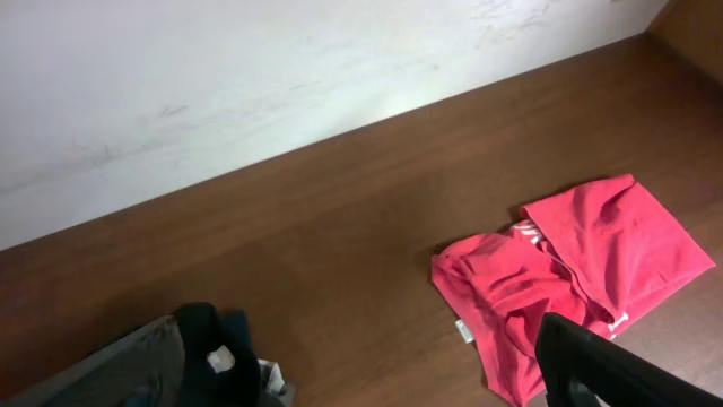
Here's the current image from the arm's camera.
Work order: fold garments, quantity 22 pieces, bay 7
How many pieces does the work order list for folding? 22 pieces
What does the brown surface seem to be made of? Wood or wood-look laminate
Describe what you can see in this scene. A crumpled pinkish-red piece of cloth with some white print lies on a brown, wood-look surface that meets a scuffed white wall. Dark gripper parts reach in from the bottom edge, and a dark item with white patches is partly visible at the lower left.
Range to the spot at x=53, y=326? Judging by eye, the spot at x=53, y=326 is 53.0 centimetres from the camera.
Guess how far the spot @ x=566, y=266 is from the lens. The camera is separated from the spot @ x=566, y=266 by 56.4 centimetres.
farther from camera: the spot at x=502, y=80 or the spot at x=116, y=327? Of the spot at x=502, y=80 and the spot at x=116, y=327, the one farther from the camera is the spot at x=502, y=80.
